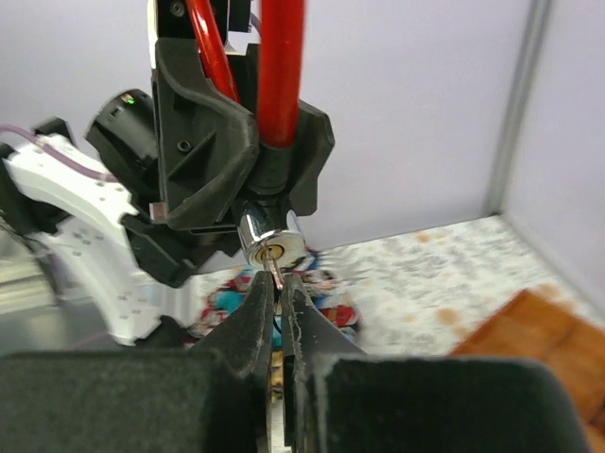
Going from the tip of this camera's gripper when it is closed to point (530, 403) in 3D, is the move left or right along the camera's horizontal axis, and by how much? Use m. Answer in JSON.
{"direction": "right", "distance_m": 0.026}

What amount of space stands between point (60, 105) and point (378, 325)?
67.5 centimetres

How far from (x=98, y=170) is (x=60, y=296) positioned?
61.1 centimetres

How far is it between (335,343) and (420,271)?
2.616ft

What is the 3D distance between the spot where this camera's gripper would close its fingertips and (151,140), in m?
0.182

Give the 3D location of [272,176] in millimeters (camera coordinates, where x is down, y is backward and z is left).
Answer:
(-18, -148, 11)

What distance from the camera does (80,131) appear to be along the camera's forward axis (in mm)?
707

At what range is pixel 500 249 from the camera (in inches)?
34.56

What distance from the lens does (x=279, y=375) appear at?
0.275 ft

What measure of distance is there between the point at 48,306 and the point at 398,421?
99.2 centimetres

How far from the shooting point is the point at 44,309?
0.835 m

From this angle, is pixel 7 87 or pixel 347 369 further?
pixel 7 87

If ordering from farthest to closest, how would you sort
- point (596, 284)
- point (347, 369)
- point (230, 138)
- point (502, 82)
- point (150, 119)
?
point (502, 82), point (596, 284), point (150, 119), point (230, 138), point (347, 369)

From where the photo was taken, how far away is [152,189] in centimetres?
30.3

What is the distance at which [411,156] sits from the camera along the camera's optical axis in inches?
34.82

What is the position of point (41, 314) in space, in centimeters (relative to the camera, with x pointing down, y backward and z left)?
(18.6, -82.3, 54.9)

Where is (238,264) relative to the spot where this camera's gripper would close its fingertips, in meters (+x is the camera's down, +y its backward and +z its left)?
(0.068, -0.785, 0.139)

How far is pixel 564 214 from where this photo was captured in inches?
31.58

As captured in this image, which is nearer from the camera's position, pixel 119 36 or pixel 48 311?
pixel 119 36

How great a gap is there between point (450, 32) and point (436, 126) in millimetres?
181

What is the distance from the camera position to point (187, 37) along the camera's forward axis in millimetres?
230

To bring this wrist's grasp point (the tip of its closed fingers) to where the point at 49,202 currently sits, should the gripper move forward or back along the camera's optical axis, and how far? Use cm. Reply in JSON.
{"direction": "forward", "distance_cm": 26.2}

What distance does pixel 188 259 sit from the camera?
330 millimetres

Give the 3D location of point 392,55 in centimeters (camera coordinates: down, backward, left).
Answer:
(-31.0, -74.8, -16.2)

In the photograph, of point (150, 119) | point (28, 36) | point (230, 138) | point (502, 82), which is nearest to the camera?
point (230, 138)

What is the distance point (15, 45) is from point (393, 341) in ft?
2.558

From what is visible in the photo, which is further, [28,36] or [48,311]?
[48,311]
